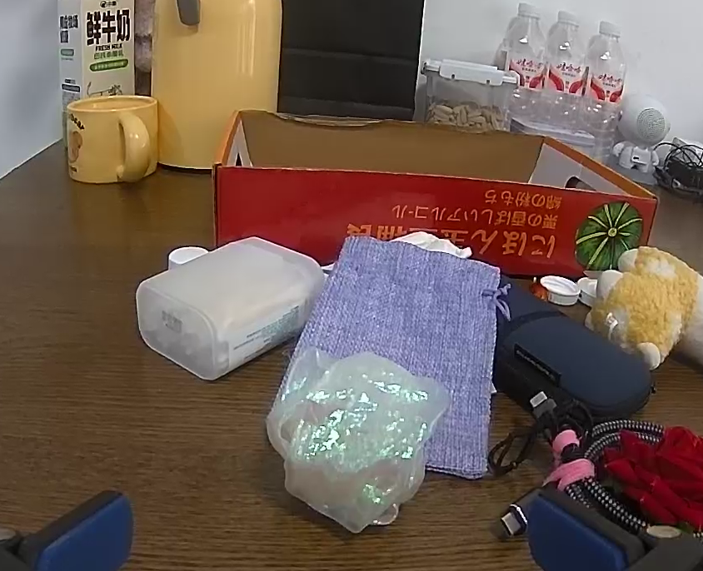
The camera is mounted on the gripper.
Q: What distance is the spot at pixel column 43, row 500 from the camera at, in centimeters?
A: about 21.6 cm
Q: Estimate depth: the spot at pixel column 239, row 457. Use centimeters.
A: about 25.5 cm
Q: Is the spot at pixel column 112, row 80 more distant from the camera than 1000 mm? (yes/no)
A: no
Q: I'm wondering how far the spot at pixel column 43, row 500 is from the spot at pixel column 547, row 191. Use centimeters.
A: about 36.6 cm
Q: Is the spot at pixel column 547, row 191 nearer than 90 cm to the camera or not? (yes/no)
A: yes
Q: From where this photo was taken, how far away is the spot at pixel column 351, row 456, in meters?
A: about 0.201 m
